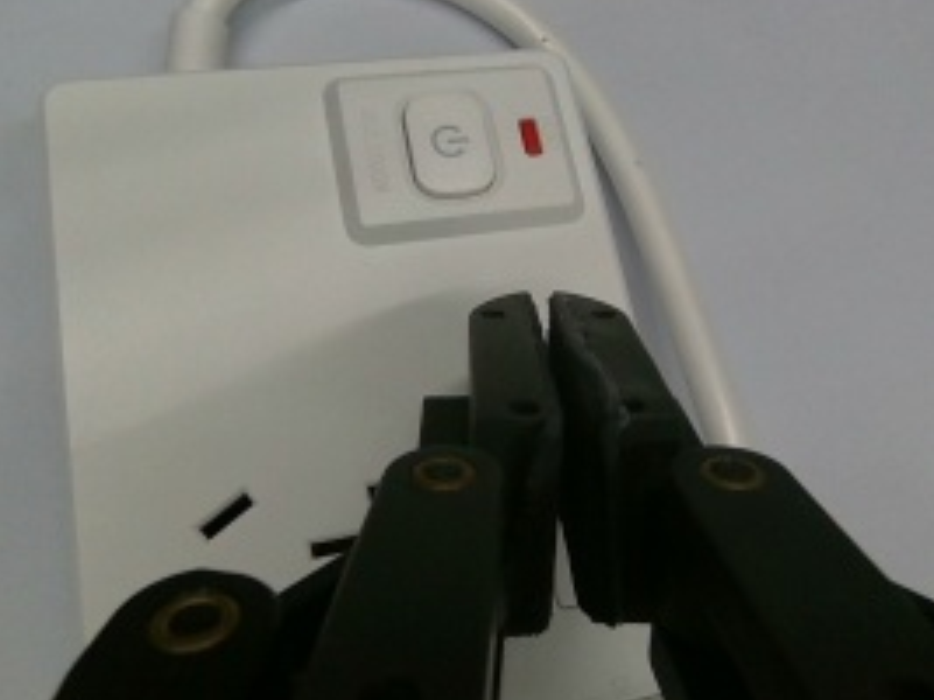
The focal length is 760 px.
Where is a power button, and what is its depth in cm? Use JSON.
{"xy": [446, 127], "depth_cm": 12.2}
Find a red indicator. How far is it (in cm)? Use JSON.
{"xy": [529, 120], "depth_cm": 12.5}
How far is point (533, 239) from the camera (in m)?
0.122
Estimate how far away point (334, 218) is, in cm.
11.7
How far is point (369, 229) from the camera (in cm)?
11.5
